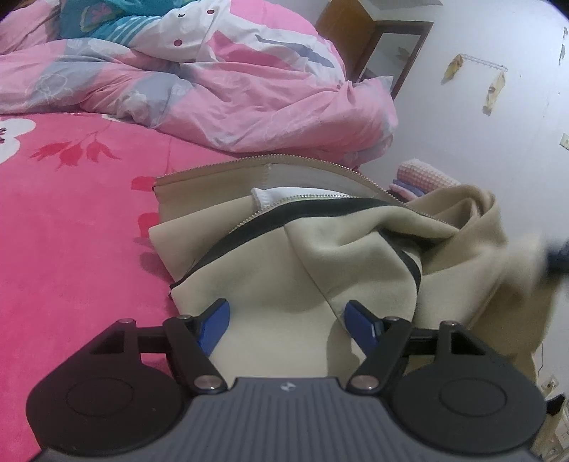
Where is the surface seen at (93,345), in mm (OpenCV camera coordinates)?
(-65, 34, 68)

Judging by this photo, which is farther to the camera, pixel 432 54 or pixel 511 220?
pixel 432 54

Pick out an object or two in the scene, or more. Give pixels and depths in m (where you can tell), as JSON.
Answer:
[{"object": "folded pink towel", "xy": [423, 175], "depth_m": 0.658}, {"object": "rumpled pink duvet", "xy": [248, 95], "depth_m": 0.526}, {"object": "beige jacket", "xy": [320, 269], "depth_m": 0.145}, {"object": "pink bedsheet", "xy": [71, 231], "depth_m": 0.165}, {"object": "wall", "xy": [498, 124], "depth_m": 1.135}, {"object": "black trim band", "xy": [277, 221]}]

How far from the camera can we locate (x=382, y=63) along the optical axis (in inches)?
82.50

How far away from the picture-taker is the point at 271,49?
56.3 cm

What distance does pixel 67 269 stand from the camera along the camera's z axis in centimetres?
13.7

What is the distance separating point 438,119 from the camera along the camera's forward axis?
1526 mm

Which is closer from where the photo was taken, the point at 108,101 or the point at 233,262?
the point at 233,262

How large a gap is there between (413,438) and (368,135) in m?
0.68

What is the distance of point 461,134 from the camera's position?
4.512 ft

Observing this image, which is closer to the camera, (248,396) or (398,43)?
(248,396)

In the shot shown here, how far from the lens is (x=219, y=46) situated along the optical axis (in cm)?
52.6

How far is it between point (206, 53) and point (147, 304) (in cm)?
64.0

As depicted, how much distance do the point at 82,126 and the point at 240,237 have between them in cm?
43.3

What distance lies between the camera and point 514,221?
3.512ft

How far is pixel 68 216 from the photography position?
0.574 feet

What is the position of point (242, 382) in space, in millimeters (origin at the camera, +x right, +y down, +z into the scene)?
(-11, 35, 61)

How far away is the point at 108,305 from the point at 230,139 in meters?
0.41
